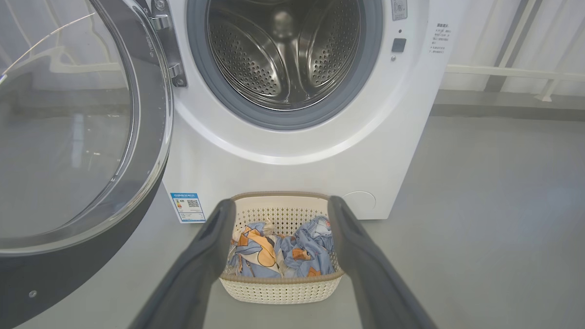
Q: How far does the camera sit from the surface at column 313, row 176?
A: 55.1 cm
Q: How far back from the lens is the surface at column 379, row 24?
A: 38.6 cm
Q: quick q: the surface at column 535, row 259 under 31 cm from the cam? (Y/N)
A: N
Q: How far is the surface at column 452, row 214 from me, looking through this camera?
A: 69.9 cm
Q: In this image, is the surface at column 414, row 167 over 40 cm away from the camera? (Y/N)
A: Y
